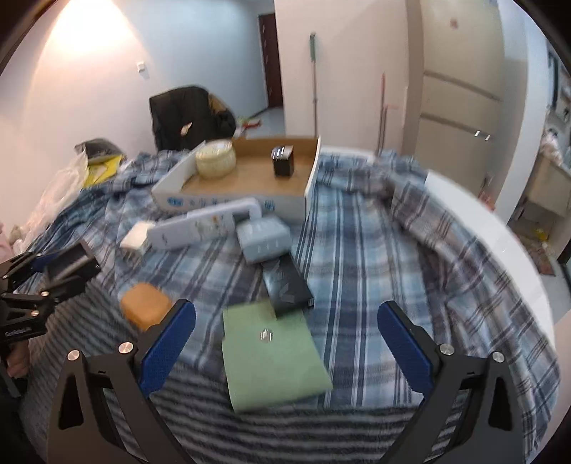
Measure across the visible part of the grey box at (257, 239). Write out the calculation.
True span ≈ 4.9 cm
Opposite edges: (239, 244), (290, 232)
Apparent span = sqrt((290 - 239)^2 + (244 - 232)^2) = 52 px
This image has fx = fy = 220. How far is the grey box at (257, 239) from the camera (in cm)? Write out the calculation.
Distance = focal length * true span / apparent span = 220 * 4.9 / 52 = 20.7 cm
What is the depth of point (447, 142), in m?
0.891
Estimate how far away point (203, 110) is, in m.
1.271
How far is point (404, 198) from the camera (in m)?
0.239
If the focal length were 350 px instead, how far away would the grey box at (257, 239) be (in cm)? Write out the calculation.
Distance = focal length * true span / apparent span = 350 * 4.9 / 52 = 33.0 cm
